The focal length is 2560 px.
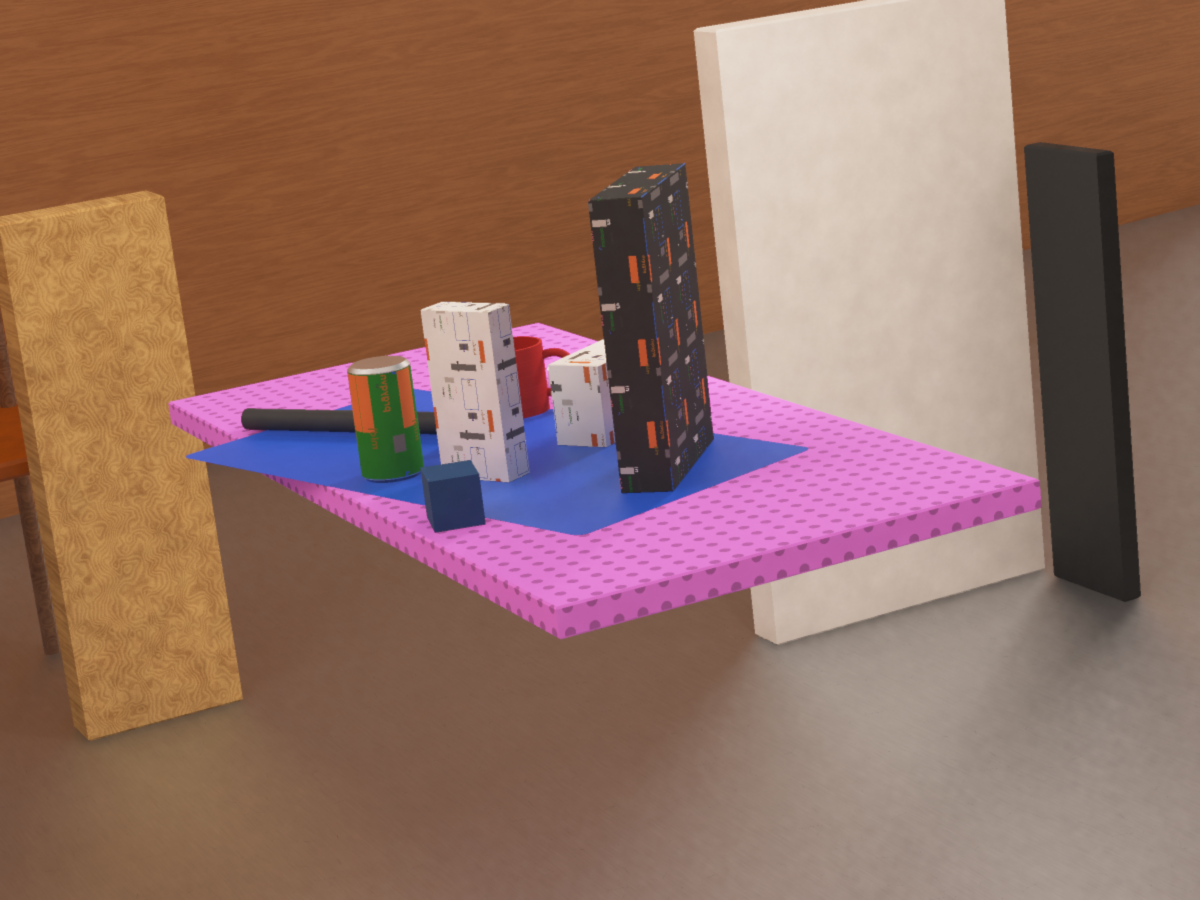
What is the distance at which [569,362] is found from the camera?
8.871 ft

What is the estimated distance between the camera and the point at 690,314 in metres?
2.60

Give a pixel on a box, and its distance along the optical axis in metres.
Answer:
[651, 326], 2.463 metres

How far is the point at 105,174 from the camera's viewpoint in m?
5.59

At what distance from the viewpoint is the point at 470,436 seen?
261.7cm

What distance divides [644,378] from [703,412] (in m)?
0.17

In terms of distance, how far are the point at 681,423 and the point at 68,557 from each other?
1792 mm

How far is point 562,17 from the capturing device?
6189 millimetres

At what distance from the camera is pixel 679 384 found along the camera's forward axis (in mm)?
2544

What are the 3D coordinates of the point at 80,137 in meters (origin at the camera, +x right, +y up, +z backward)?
(-1.125, 0.677, -5.543)

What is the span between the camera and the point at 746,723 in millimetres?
3891

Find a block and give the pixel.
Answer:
(453, 496)

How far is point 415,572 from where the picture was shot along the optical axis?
4841 millimetres

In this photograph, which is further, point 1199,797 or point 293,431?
point 1199,797

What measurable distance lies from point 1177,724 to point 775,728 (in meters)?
0.59

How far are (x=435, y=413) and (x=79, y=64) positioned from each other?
313.7cm

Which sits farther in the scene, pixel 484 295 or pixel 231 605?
pixel 484 295

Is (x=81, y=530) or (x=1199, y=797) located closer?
(x=1199, y=797)

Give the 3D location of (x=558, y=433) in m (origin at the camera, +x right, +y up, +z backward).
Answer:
(-0.044, 0.018, -2.724)
